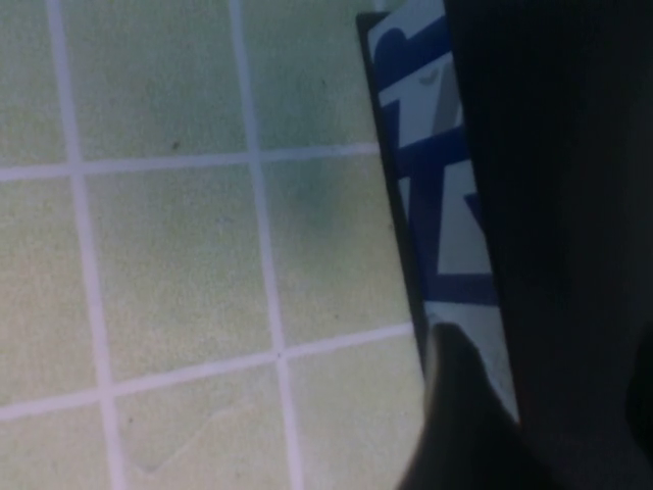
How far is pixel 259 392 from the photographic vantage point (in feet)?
0.48

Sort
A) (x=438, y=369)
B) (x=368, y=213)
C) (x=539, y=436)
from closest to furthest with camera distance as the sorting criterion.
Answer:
(x=438, y=369)
(x=539, y=436)
(x=368, y=213)

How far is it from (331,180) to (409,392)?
59mm

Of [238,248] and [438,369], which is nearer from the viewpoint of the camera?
[438,369]

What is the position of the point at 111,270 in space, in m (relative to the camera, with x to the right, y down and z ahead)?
(-0.046, 0.003, 0.135)

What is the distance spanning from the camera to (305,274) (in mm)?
152

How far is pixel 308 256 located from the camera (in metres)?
0.15

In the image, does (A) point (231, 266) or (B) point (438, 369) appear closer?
(B) point (438, 369)

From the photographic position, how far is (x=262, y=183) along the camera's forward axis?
5.84 inches

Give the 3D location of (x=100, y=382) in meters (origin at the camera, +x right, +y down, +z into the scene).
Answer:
(-0.048, 0.027, 0.133)

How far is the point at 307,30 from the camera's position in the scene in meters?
0.15

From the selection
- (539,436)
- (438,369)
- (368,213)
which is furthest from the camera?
(368,213)

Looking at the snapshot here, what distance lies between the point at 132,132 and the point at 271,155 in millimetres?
32

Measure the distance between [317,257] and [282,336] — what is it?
2.1 centimetres

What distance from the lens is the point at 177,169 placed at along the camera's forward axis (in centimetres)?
14.1

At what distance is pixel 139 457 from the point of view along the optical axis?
13.6 centimetres

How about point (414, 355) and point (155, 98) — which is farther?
point (414, 355)

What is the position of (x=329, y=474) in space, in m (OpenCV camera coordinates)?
(0.001, 0.054, 0.154)

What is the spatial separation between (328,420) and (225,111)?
7.8 cm

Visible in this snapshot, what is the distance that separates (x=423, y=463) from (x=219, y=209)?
0.291 feet

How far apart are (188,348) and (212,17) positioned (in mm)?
77

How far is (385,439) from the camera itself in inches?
6.28

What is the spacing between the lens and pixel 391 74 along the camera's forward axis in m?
0.15
